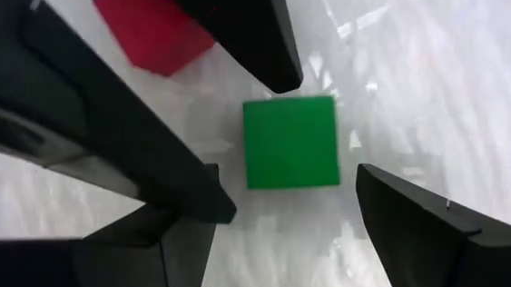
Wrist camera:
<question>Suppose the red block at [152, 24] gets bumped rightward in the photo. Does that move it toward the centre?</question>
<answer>Yes</answer>
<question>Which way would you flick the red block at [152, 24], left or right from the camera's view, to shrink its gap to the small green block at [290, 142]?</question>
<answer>Right</answer>
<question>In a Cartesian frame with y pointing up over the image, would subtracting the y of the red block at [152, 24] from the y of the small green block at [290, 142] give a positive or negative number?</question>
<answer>Negative</answer>
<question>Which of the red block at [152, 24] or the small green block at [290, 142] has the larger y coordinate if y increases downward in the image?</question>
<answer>The small green block</answer>
